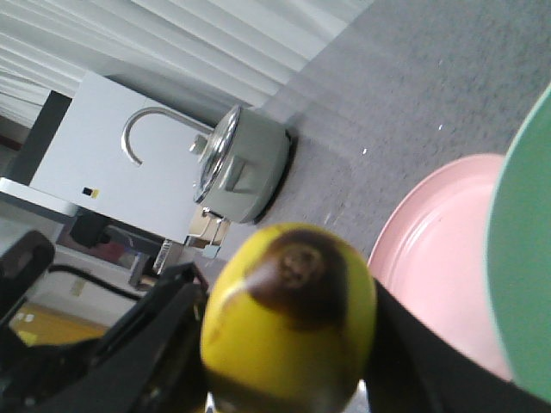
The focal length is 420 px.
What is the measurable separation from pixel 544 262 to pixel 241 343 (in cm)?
18.8

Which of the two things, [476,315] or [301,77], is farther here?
[301,77]

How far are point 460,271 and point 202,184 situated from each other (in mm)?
652

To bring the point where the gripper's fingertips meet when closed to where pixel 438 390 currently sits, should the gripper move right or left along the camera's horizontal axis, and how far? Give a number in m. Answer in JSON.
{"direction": "right", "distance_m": 0.022}

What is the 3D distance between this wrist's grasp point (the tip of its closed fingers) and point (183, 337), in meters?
0.037

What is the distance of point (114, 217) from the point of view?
1.738 meters

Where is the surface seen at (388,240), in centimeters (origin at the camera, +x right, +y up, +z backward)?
(11.5, -4.4, -42.2)

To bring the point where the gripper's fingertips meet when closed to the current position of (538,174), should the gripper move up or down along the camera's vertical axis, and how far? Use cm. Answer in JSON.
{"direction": "up", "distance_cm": 4.3}

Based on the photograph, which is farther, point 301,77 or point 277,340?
point 301,77

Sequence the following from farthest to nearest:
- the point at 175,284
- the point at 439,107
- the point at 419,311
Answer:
1. the point at 439,107
2. the point at 419,311
3. the point at 175,284

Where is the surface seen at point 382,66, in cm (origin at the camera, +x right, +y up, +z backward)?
(17.1, 20.3, -66.5)

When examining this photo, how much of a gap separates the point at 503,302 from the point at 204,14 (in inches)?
41.37

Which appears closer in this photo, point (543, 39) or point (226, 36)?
point (543, 39)

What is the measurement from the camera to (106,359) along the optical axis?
170mm

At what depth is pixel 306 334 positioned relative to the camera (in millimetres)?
79

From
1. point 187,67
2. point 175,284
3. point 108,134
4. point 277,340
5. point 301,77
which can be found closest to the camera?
point 277,340

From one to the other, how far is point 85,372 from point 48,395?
0.046ft

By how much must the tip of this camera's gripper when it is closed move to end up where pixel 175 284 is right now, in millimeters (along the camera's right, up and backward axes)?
(-51, -11, -91)

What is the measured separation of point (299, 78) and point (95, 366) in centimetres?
106.1

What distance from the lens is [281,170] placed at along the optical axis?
902 millimetres

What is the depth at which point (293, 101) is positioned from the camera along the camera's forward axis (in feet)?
3.612

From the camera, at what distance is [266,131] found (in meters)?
0.904

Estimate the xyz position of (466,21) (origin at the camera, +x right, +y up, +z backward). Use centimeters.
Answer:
(22.5, 20.5, -49.9)

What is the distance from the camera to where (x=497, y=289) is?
0.198 meters

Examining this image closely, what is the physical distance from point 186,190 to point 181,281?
160.8 centimetres

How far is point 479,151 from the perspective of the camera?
38.8 centimetres

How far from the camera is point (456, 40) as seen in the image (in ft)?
1.642
